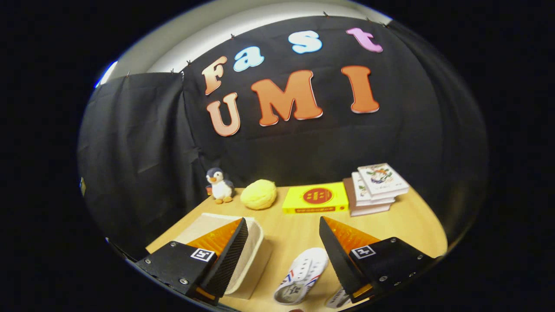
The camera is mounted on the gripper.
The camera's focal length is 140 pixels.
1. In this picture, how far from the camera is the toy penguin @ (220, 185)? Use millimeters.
676
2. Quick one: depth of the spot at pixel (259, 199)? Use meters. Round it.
0.56
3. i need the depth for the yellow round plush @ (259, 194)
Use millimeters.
565
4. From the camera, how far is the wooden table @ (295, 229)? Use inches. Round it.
16
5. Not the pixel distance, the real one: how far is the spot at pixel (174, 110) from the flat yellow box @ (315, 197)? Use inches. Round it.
51
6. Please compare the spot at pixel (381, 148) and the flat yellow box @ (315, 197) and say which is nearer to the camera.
flat yellow box @ (315, 197)
